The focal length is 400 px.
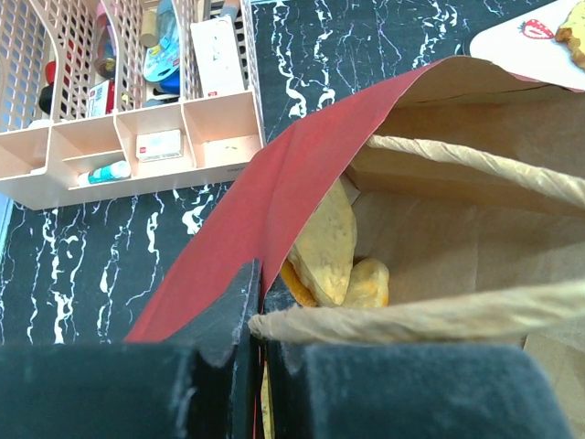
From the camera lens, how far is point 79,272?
47.2cm

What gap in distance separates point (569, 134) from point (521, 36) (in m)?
0.409

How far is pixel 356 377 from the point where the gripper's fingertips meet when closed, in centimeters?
11.8

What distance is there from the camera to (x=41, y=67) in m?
0.550

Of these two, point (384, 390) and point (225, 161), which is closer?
point (384, 390)

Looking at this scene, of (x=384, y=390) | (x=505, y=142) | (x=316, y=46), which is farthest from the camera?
(x=316, y=46)

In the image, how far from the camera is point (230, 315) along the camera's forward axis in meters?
0.092

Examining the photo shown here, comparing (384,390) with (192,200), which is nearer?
(384,390)

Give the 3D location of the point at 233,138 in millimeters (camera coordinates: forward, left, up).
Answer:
(517, 78, 106)

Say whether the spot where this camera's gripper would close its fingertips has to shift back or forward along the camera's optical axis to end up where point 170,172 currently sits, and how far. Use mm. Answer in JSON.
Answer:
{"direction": "forward", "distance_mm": 316}

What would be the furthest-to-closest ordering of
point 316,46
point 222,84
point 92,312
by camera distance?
1. point 316,46
2. point 222,84
3. point 92,312

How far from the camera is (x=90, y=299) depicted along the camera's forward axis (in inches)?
18.09

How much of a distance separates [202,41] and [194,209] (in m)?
0.215

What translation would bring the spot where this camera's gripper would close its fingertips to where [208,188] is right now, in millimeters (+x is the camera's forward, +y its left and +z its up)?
(350, 95, 59)

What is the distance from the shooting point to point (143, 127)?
0.470m

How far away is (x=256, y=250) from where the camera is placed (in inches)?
5.60

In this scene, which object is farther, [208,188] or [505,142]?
[208,188]

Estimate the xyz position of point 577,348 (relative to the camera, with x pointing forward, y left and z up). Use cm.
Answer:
(23.6, -16.5, -7.5)

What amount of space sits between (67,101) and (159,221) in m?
0.194

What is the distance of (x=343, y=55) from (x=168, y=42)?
0.803 feet

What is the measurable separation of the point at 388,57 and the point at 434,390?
577mm

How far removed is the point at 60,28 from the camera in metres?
0.489

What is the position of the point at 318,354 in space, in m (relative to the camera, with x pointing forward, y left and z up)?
(0.033, -0.002, -0.011)

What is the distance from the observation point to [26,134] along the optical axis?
1.490 feet

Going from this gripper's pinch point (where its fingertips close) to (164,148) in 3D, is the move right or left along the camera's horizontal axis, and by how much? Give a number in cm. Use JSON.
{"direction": "left", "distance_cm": 14.5}

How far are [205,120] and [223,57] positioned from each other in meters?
0.092

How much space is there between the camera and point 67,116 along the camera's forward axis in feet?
1.570
